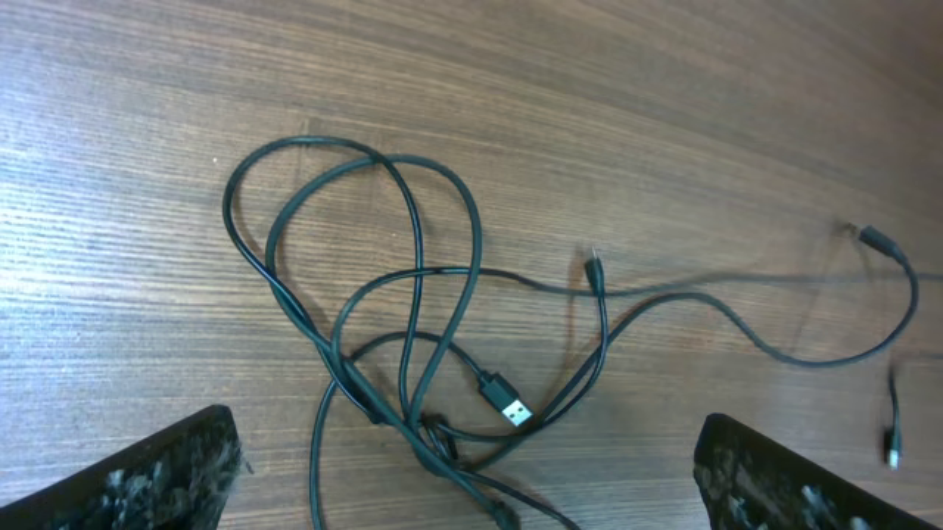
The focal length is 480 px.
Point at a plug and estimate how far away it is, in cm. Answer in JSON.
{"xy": [495, 389], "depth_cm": 25.2}
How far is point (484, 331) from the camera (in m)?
0.259
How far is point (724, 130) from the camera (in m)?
0.350
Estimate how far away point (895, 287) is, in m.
0.416
